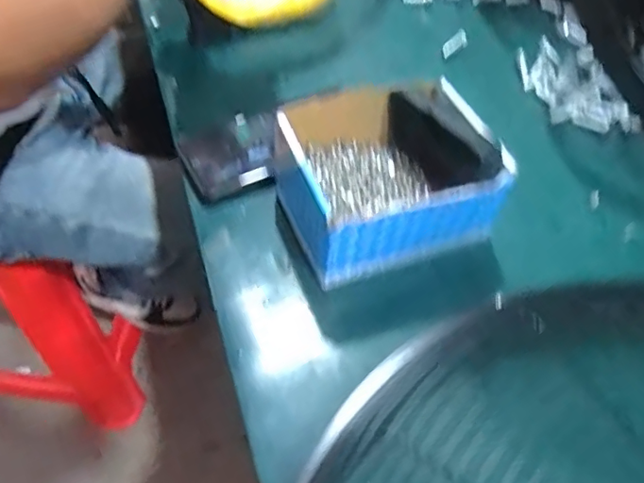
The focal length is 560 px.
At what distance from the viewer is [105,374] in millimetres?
1004

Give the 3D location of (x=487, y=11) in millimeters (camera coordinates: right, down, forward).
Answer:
(184, -256, 620)

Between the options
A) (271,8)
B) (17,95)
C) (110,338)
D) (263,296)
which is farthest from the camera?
(110,338)

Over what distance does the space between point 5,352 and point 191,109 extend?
1.045 m

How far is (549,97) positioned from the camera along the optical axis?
51.6cm

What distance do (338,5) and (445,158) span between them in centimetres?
25.6

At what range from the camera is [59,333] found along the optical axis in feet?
2.975

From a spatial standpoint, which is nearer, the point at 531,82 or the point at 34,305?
the point at 531,82

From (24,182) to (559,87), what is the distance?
22.66 inches

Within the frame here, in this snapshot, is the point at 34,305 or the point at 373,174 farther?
the point at 34,305

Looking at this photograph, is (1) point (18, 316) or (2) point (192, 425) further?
(2) point (192, 425)

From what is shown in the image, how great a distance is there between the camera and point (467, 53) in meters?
0.564

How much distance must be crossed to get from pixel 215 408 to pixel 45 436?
0.323m

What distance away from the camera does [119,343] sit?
1038 mm

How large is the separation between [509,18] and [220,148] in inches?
14.30

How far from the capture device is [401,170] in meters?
0.423

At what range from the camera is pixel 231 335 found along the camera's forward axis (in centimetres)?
36.6

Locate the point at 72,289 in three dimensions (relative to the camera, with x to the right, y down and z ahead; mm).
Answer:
(-382, 73, 852)

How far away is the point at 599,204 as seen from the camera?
0.434m

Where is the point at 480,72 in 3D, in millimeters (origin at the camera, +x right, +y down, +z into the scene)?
(156, -167, 549)

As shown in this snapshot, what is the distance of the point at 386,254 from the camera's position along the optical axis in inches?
14.90

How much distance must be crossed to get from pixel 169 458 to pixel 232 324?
32.29 inches

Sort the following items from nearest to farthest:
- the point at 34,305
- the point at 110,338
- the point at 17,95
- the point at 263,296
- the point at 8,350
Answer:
the point at 263,296
the point at 17,95
the point at 34,305
the point at 110,338
the point at 8,350
